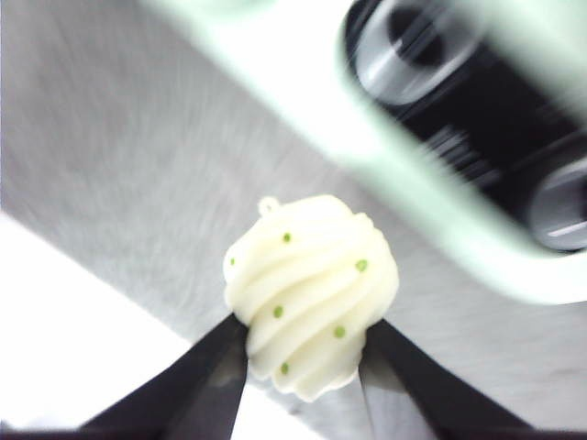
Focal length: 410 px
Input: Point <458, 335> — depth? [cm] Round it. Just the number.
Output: 24
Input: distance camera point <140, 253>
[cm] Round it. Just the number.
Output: 25
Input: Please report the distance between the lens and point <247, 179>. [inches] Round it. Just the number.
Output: 9
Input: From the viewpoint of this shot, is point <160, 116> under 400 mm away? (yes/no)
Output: Yes.
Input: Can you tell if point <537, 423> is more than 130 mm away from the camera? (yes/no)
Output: Yes.
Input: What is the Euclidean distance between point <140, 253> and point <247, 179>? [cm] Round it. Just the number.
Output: 8
